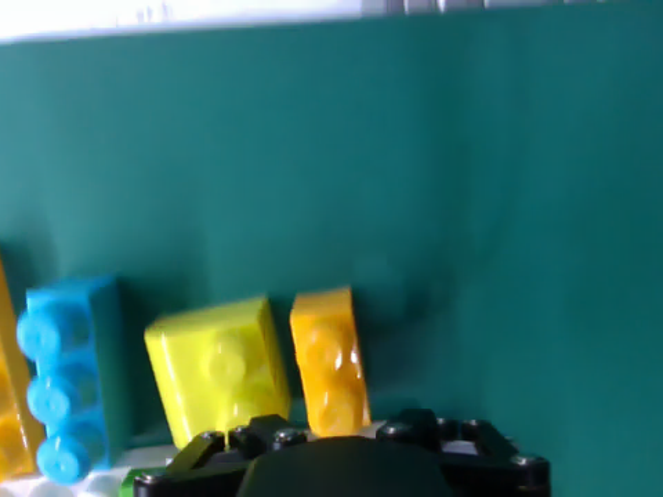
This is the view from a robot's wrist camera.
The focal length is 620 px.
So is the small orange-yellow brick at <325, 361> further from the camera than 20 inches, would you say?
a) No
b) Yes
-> a
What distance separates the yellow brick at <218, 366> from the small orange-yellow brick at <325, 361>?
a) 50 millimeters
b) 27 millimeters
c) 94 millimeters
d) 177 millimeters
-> a
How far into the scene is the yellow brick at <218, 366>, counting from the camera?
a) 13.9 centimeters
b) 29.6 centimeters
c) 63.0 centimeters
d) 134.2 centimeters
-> b
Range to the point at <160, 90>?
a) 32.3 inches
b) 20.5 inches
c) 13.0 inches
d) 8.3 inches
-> c
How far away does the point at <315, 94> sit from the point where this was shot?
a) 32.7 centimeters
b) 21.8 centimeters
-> a
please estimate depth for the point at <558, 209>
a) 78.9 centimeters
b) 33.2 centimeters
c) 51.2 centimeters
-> b
